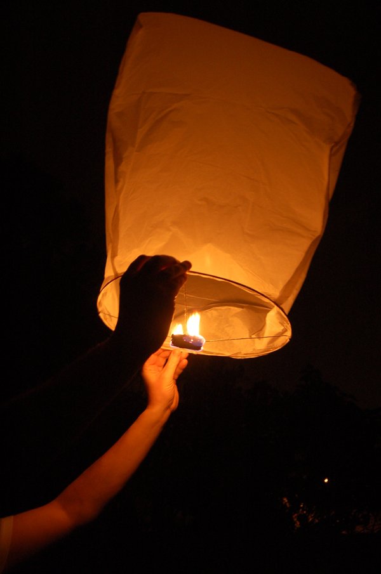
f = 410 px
The true width of the sky lantern at x=222, y=175 is 56.6cm.
As far as I can tell, the sky lantern at x=222, y=175 is 97.9cm from the camera.
